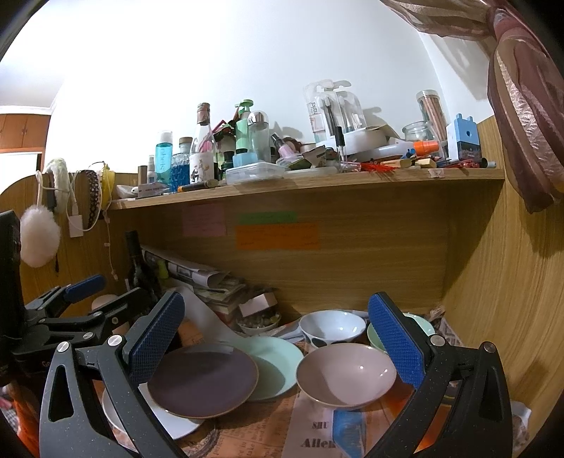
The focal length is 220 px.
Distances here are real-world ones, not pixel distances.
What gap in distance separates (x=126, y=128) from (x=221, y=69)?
0.44m

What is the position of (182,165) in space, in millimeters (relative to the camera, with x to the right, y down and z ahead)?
(-171, -126, 361)

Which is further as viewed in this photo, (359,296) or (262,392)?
(359,296)

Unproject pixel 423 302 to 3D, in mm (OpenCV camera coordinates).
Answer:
(359, 166, 420)

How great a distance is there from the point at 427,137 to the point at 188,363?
1.916 feet

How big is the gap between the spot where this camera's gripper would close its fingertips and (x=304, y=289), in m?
0.39

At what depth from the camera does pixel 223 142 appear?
0.45 m

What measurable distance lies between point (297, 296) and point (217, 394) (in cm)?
30.6

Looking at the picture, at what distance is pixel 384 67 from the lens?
14.33 inches

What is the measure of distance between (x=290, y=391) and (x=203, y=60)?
866mm

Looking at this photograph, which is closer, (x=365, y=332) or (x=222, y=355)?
(x=222, y=355)

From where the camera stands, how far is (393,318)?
81mm

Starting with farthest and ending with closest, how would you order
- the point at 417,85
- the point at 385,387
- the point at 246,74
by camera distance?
the point at 246,74, the point at 417,85, the point at 385,387

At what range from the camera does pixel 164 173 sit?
44.3cm

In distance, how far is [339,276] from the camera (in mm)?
475

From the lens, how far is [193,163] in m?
0.34

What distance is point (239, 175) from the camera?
0.27 m

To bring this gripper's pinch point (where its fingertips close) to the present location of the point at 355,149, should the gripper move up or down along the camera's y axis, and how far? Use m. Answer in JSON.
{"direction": "up", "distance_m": 0.150}

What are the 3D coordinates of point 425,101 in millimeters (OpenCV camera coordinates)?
(300, -265, 297)

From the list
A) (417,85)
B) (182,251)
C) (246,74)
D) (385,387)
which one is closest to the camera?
(385,387)

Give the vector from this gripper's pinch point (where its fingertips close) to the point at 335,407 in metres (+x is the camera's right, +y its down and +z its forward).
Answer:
(0.081, 0.203, 0.092)

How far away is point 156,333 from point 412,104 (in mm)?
584

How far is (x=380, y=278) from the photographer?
44.6 centimetres

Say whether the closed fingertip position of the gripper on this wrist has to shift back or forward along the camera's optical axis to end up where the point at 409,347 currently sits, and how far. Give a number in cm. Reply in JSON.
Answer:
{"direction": "back", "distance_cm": 6.5}

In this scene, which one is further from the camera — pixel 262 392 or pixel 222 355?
pixel 222 355

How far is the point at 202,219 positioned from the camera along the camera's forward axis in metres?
0.55

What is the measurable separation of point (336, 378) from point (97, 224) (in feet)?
1.91
